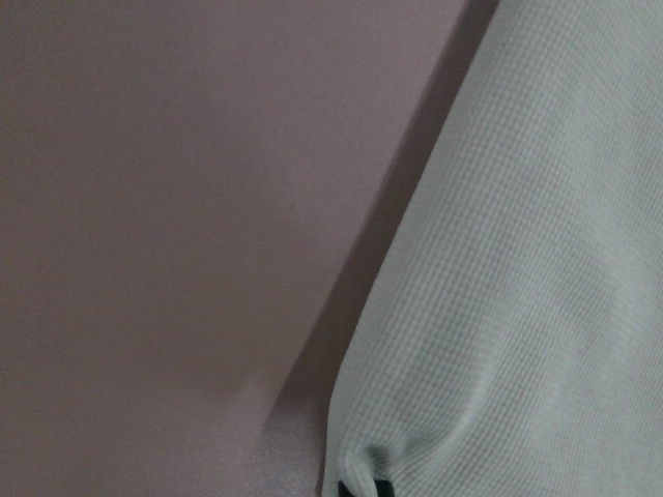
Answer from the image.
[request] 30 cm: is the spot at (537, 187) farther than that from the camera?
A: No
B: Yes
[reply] A
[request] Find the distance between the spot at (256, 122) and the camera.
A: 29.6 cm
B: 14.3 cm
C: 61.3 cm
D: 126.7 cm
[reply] B
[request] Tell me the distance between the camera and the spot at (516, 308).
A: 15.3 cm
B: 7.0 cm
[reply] A
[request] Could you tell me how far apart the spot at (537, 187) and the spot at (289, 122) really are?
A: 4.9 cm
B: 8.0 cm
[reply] B
